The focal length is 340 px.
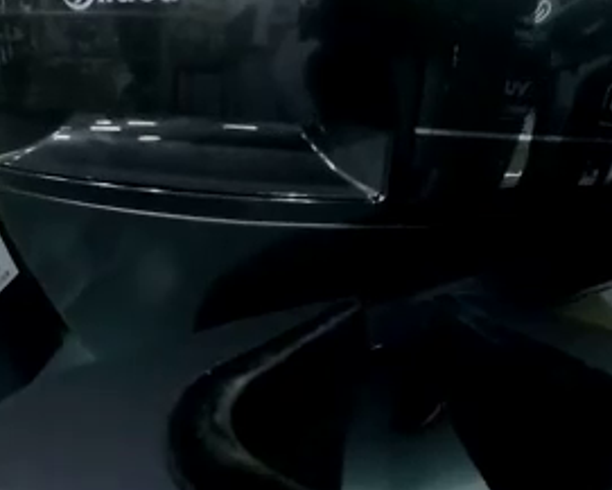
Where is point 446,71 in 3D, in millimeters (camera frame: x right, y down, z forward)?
(41, -51, 86)

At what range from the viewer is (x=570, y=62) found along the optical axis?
76mm

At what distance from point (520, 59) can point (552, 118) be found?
0.025 m

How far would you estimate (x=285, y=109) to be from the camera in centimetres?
10.2

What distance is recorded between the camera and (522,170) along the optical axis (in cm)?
10.1

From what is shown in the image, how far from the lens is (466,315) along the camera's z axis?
94mm

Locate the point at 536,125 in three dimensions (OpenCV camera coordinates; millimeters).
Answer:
(76, -37, 91)

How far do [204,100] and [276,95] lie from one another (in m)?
0.024

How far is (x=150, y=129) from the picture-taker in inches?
4.52

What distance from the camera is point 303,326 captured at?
0.097m

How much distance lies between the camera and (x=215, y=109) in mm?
106

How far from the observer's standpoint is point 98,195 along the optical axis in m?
0.134

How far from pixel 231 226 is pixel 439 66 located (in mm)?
91

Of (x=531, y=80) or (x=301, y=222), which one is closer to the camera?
(x=531, y=80)

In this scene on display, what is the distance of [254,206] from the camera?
0.124 metres

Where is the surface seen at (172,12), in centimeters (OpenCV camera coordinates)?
(-4.4, -6.5, 8.8)

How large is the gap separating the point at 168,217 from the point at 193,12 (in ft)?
0.240
